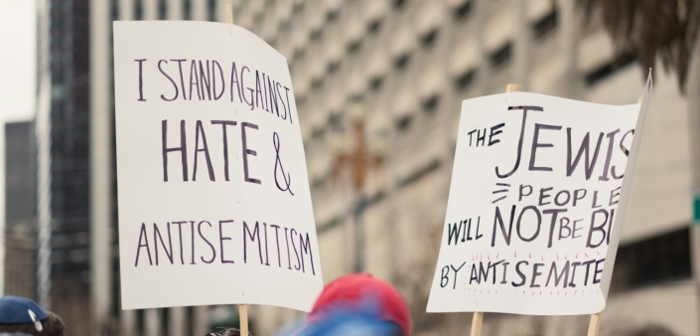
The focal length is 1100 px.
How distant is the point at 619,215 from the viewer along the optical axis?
177 inches

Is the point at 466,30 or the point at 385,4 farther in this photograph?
the point at 385,4

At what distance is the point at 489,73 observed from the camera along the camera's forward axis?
29.5 meters

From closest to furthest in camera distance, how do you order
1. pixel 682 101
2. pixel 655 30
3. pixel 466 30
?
1. pixel 655 30
2. pixel 682 101
3. pixel 466 30

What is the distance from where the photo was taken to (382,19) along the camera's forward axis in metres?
38.5

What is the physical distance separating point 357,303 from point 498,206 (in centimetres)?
207

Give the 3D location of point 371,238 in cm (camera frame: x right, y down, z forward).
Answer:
(75, 241, 3778)

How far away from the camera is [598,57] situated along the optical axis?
23422 mm

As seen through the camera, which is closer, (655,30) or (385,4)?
(655,30)

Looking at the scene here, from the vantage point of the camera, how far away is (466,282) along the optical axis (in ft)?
15.2

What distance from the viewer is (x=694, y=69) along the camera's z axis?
63.8 ft

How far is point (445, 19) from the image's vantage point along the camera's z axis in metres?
32.6

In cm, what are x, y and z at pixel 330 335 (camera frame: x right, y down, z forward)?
(-5, 40, 265)

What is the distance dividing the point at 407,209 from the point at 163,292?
27875 millimetres

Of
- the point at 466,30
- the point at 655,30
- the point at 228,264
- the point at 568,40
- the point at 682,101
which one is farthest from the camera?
the point at 466,30

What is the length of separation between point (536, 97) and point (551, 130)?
0.52ft

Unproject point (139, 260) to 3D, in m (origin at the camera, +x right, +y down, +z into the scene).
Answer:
(-0.78, 0.34, 4.04)

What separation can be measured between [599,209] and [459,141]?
690 mm

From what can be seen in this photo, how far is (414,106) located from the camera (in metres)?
34.8

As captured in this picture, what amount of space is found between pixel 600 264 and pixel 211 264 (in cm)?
161

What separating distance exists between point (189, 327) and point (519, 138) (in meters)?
57.3

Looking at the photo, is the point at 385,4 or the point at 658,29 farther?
the point at 385,4

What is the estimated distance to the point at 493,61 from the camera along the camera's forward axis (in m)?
29.6
